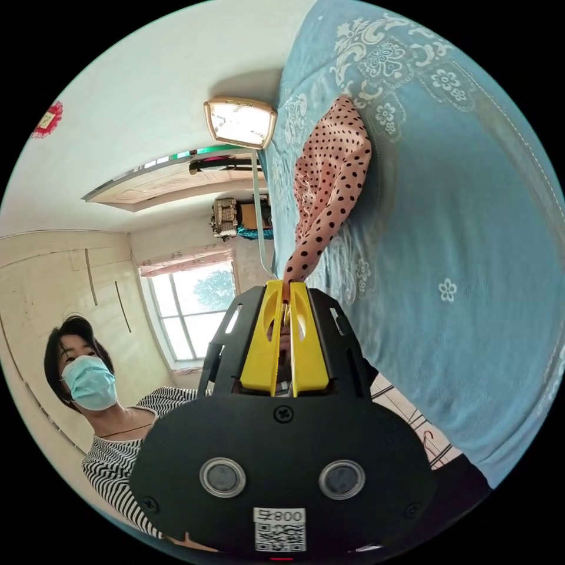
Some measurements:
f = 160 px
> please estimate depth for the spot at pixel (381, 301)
239 millimetres
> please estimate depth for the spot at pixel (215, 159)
1091 millimetres
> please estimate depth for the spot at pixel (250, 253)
3674 millimetres
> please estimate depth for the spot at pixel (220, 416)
43 millimetres
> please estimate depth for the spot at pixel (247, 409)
45 millimetres
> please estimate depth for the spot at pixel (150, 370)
3150 millimetres
